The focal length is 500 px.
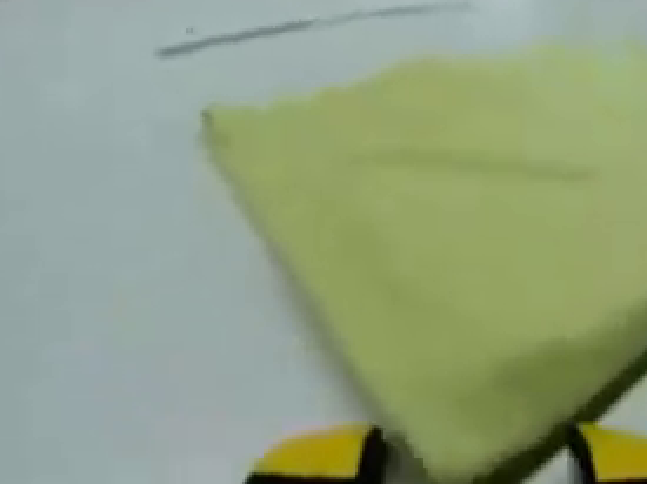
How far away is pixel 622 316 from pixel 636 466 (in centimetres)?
7.2

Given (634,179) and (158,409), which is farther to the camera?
(634,179)

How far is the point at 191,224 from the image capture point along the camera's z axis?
199mm

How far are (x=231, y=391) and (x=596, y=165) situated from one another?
180 millimetres

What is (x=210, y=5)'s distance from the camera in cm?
44.0

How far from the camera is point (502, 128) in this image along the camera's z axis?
230mm

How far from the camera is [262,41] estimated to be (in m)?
0.35

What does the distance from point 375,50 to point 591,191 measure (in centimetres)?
19.5

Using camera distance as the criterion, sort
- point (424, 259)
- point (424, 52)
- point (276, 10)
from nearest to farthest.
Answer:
1. point (424, 259)
2. point (424, 52)
3. point (276, 10)

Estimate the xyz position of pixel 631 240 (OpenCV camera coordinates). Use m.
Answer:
(0.113, 0.000, 0.161)

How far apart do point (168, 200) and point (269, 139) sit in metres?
0.06

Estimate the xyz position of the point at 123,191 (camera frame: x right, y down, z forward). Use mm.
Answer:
(-95, -22, 220)

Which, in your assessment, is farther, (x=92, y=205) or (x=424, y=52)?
(x=424, y=52)

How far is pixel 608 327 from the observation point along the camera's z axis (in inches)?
5.24

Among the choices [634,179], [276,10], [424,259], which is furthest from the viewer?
[276,10]

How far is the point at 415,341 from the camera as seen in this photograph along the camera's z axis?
5.49 inches

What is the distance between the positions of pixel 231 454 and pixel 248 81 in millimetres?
232

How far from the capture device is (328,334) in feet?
0.51

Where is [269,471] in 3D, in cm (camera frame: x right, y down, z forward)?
(-1.3, 4.5, 9.3)

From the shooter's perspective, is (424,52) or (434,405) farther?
(424,52)

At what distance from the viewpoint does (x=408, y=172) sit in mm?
204

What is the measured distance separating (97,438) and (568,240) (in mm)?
172

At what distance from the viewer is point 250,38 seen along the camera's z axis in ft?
1.18
